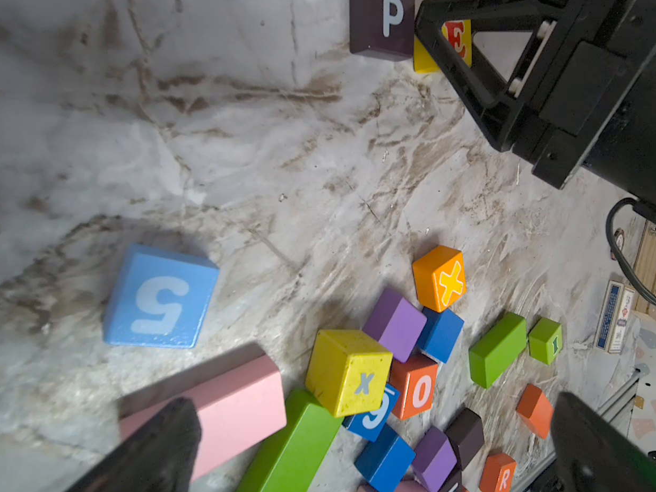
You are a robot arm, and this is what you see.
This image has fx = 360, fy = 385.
Q: What distance is the block seen at (158,303) from the robot's fingertips? Give it in cm.
A: 8.5
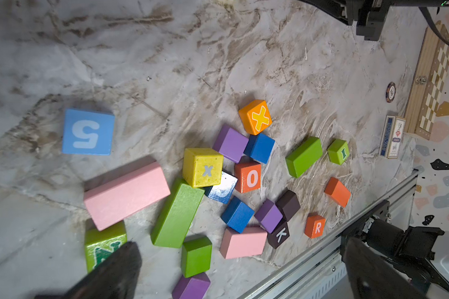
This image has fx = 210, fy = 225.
Q: What distance is the block seen at (88,132) from the robot's fingertips? Give it in cm.
A: 13.7
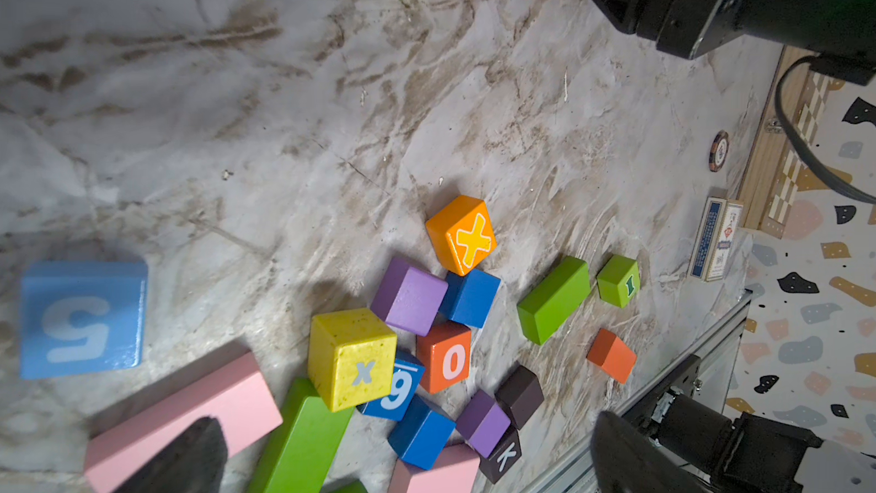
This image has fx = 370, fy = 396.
Q: What distance is the block seen at (80,300) from the robot's fingertips? Give it in cm.
A: 10.5
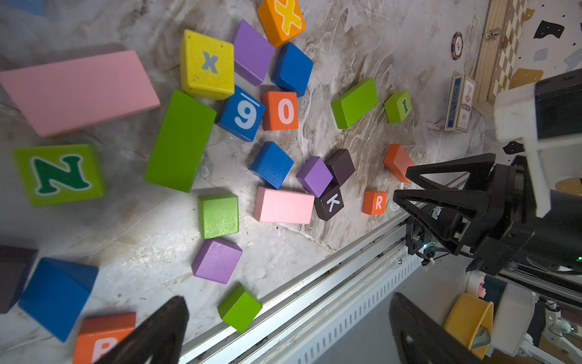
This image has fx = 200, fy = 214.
Q: What distance is the block seen at (75,94) from the robot's fingertips? Give it in cm.
A: 15.1
